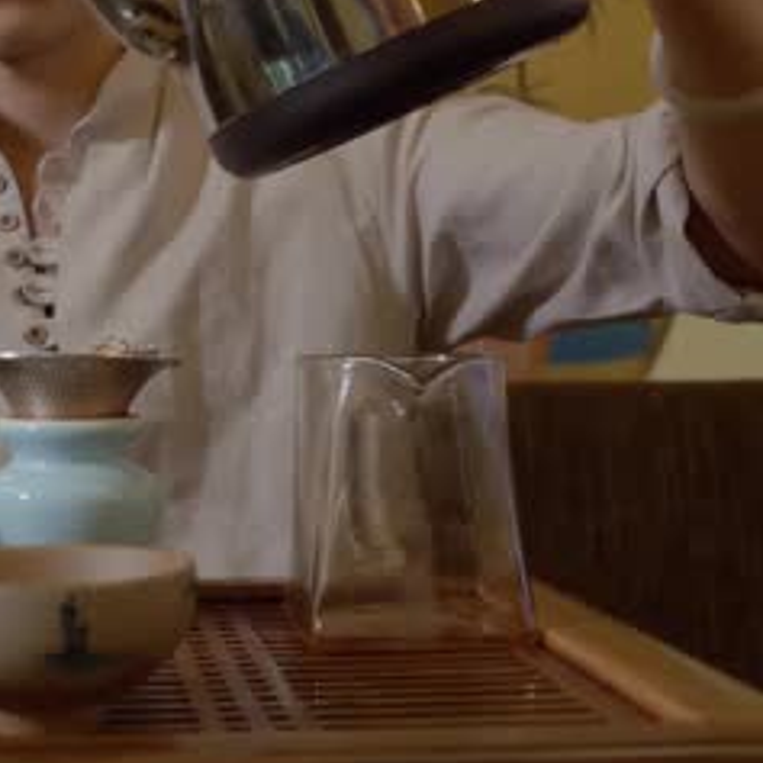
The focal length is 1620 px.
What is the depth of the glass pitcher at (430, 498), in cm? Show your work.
Edges: (421, 355), (421, 641)
True size ≈ 13.8 cm
Size in pixels = 641 - 355 = 286 px
Depth = focal length * true size / size in pixels = 1620 * 13.8 / 286 = 78.2 cm
